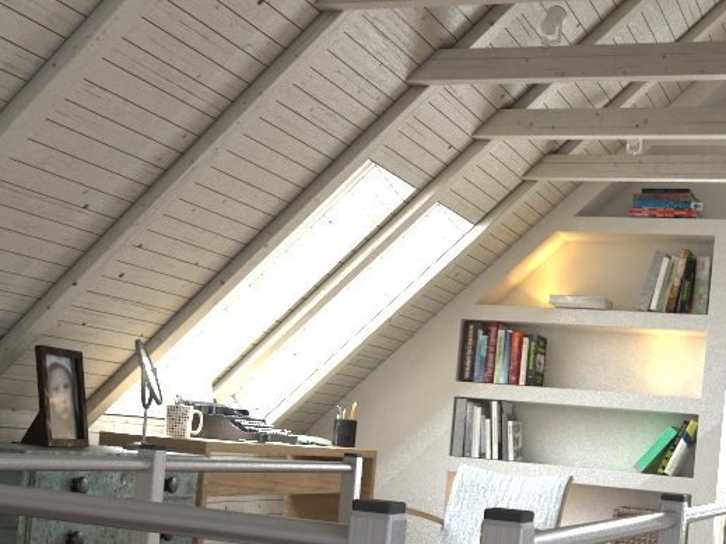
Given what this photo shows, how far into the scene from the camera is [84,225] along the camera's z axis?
3.18m

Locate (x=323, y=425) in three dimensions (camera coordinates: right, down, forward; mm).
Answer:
(-174, 681, 5439)

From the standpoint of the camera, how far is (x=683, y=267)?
16.2 feet

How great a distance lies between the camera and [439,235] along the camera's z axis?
483 centimetres

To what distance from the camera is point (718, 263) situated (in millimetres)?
4874

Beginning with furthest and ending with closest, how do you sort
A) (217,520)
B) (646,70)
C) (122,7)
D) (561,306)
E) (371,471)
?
(561,306)
(371,471)
(646,70)
(122,7)
(217,520)

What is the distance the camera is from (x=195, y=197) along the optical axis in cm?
340

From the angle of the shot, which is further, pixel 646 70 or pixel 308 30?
pixel 646 70

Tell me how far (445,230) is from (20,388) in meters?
1.86

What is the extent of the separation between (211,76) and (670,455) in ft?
8.85

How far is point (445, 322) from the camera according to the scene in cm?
529

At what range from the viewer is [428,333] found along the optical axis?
531 cm

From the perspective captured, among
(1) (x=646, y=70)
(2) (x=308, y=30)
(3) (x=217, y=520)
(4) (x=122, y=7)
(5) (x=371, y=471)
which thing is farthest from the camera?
(5) (x=371, y=471)

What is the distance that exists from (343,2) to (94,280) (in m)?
0.98

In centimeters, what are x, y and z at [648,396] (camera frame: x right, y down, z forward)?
(115, 50, 490)

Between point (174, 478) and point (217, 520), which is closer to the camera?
point (217, 520)

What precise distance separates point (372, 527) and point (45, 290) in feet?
8.54

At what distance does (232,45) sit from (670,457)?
273 cm

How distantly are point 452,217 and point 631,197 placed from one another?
91 cm

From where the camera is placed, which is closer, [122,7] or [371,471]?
[122,7]

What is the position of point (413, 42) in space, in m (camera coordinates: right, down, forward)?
(0.14, -0.62, 3.47)

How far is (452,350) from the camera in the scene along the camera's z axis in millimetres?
5256

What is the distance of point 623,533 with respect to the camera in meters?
1.22
